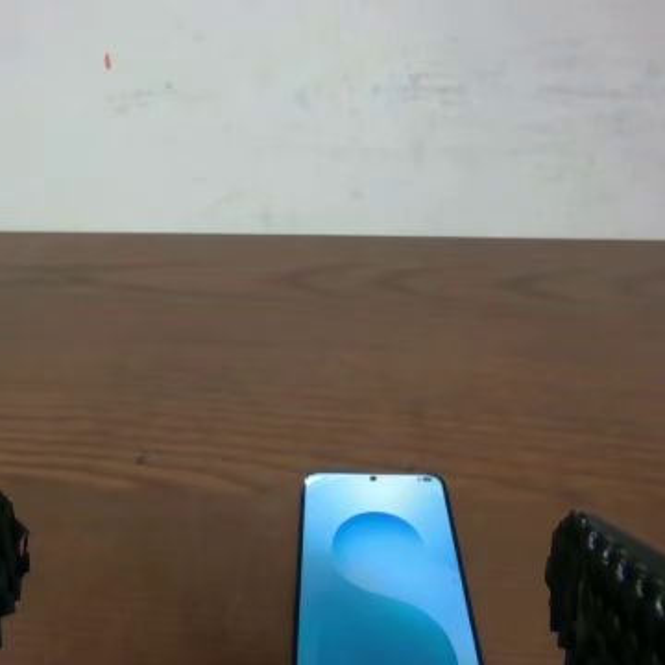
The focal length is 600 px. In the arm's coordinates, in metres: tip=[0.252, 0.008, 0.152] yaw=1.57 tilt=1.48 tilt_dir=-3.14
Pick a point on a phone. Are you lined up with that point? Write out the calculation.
Phone: pixel (385, 612)
Going straight down, the gripper lands: below the image
Offset right in the image ≈ 0.042 m
Offset up in the image ≈ 0.091 m
Image right, in the arm's axes = (cos(yaw), sin(yaw)) = (cos(1.57), sin(1.57)) = (0.001, 1.000)
Image up, in the arm's axes = (-sin(yaw), cos(yaw)) = (-1.000, 0.001)
Move = offset right × image right + offset up × image up = 0.042 × (0.001, 1.000) + 0.091 × (-1.000, 0.001) = (-0.091, 0.042) m
Target = tip + move = (0.252, 0.008) + (-0.091, 0.042) = (0.161, 0.050) m
Length of the move = √((-0.091)² + 0.042²) = 0.100 m
Lined up (within 0.02 m)? 0.100 ≥ 0.02, so no
